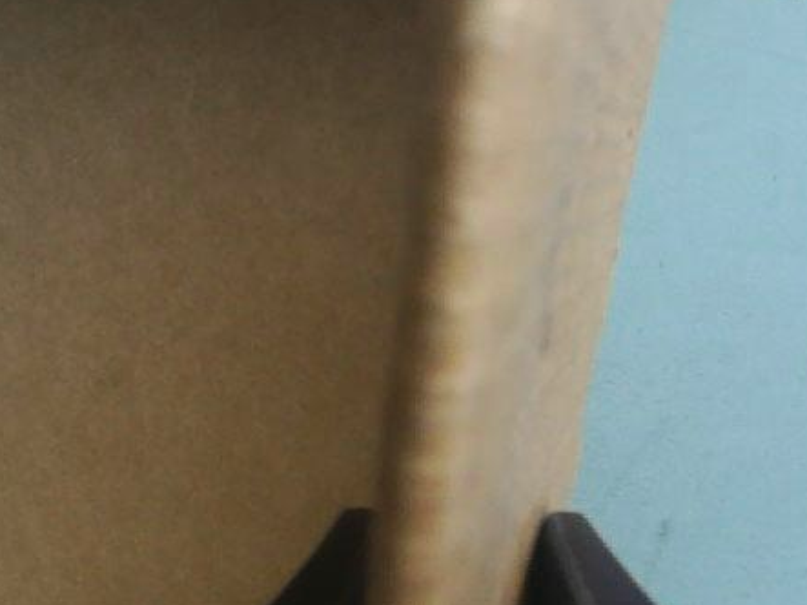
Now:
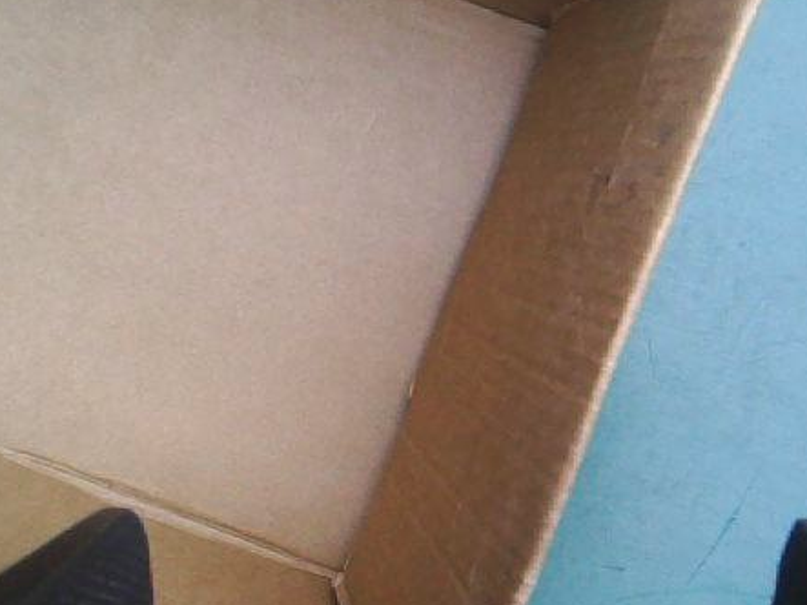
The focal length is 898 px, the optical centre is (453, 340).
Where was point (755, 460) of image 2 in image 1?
hidden
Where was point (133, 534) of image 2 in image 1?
on the gripper
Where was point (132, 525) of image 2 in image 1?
on the gripper
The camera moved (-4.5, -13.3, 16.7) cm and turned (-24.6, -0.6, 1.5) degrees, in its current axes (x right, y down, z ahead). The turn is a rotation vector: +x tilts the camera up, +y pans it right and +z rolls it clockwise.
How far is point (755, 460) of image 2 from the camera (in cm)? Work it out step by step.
Same point in image 1: hidden, so can't triangulate
Estimated depth ≈ 27.1 cm
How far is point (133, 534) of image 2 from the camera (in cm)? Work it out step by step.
Same point in image 1: it moves with the camera, so can't triangulate
Estimated depth ≈ 11.5 cm
